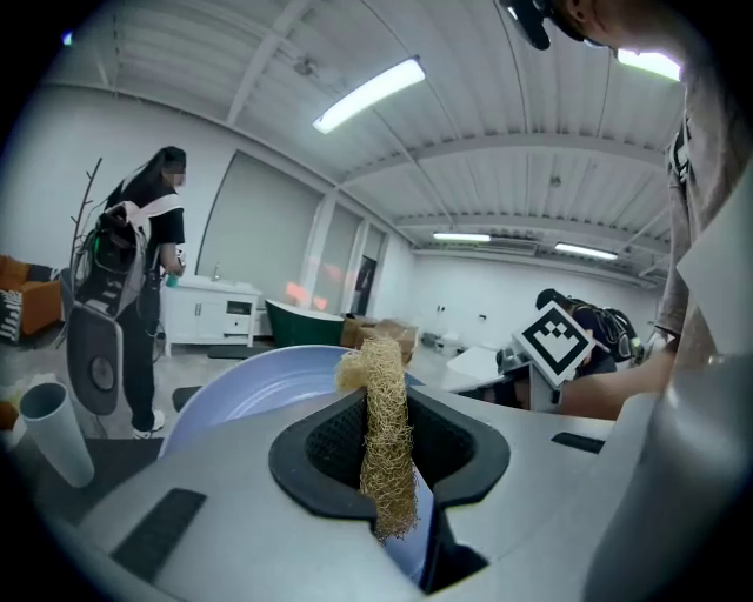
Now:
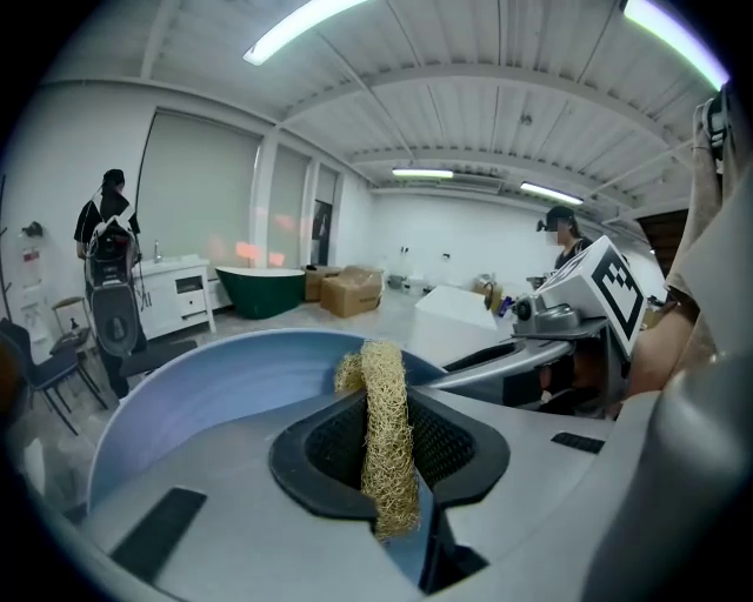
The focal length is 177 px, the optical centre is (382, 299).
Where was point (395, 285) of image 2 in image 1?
[429, 343]
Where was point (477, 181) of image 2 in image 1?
[513, 244]
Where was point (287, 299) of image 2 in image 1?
[323, 340]
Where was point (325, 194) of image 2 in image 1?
[371, 251]
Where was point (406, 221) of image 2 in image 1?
[444, 282]
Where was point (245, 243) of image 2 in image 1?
[295, 285]
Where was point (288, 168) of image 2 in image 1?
[342, 226]
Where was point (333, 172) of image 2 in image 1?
[380, 232]
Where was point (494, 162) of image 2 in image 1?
[529, 225]
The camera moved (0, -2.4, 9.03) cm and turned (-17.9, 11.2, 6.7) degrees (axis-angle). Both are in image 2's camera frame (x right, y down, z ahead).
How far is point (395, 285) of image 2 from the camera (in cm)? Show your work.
Same point in image 1: (429, 343)
Lens distortion: small
With the camera's turn undone = (429, 343) rotated by (17.9, -11.2, -6.7) degrees = (394, 283)
Parallax in y = 283 − 285 = -2 px, too small to triangulate
Depth ≈ 461.0 cm
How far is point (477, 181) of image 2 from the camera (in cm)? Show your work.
Same point in image 1: (513, 244)
Lens distortion: too large to triangulate
Depth ≈ 301.6 cm
